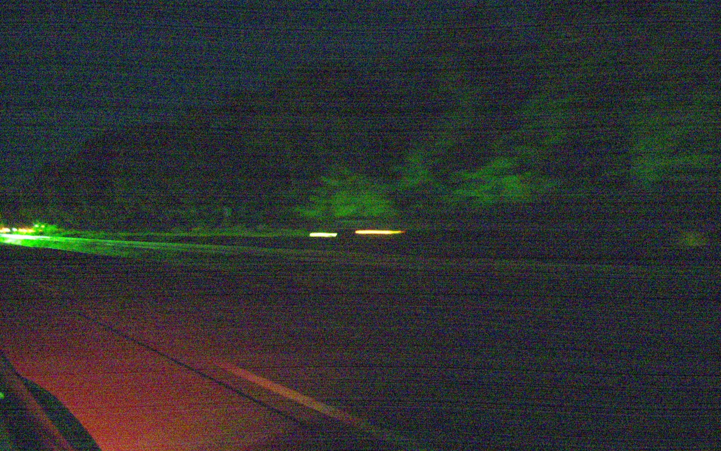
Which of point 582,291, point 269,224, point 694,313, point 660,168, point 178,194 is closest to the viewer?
point 694,313

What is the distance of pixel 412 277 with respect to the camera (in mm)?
8076

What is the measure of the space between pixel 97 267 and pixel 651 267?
1684 centimetres

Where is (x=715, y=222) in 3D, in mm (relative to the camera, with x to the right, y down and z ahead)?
(5173, -29, 5373)

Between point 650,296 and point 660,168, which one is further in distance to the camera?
point 660,168

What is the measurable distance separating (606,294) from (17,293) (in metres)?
12.3

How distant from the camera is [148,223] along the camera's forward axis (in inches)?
2562

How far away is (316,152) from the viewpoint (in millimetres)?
42524

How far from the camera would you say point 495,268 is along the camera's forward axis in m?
7.00

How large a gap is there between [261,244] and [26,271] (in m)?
8.63

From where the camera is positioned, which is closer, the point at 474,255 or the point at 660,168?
the point at 474,255

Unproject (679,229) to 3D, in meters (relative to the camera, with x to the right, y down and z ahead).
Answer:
(4.94, 0.07, 5.71)

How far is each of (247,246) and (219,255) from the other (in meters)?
1.26

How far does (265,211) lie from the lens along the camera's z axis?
43.3 m

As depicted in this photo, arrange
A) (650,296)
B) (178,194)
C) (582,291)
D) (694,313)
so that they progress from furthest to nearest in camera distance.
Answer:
(178,194) > (582,291) > (650,296) > (694,313)

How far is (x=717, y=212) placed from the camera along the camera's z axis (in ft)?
18.6

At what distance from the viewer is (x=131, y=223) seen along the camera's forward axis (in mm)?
69151

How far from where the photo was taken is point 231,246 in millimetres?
12849

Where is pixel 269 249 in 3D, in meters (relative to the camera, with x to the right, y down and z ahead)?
(-2.60, 0.76, 11.45)

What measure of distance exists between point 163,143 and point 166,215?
34.8 ft

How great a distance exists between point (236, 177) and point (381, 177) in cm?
2285

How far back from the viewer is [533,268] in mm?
6635

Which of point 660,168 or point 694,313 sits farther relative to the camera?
point 660,168
